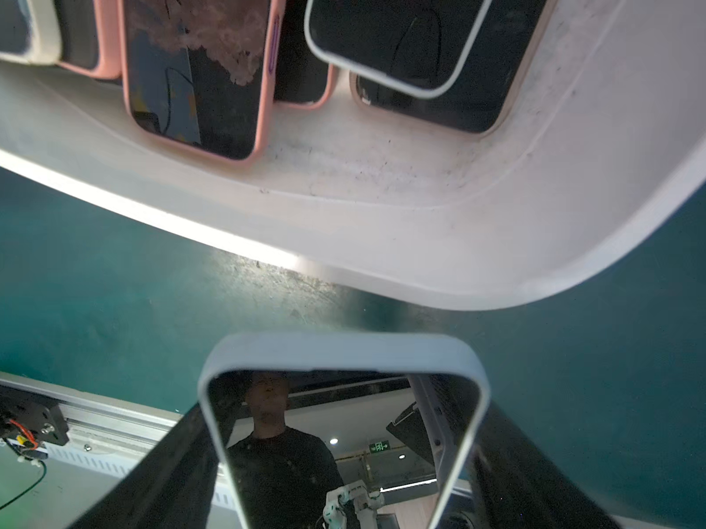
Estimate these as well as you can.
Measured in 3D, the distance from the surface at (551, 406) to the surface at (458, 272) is seven inches.
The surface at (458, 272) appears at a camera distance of five inches.
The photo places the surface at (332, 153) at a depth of seven inches.
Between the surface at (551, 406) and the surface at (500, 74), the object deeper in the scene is the surface at (551, 406).
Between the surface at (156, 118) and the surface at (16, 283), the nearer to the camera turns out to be the surface at (156, 118).
